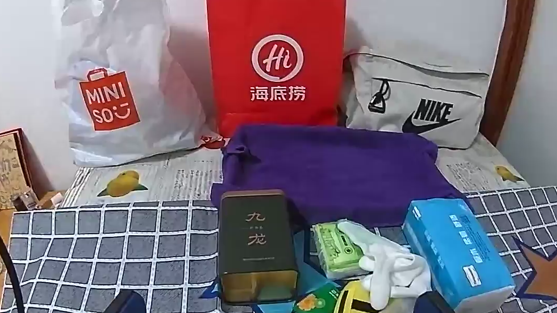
<question>What width must the gripper clear to close on the dark tin near x=254, y=251?</question>
<answer>Roughly 77mm.</answer>
<question>Now find how far the dark tin near x=254, y=251 is from the small patterned box near x=4, y=165.</question>
<answer>Roughly 782mm.</answer>
<question>Would you say the small patterned box near x=4, y=165 or the dark tin near x=254, y=251 is farther from the camera?</question>
<answer>The small patterned box.</answer>
<question>What's the end-to-end length of the dark tin near x=254, y=251?</question>
<answer>Roughly 129mm.</answer>
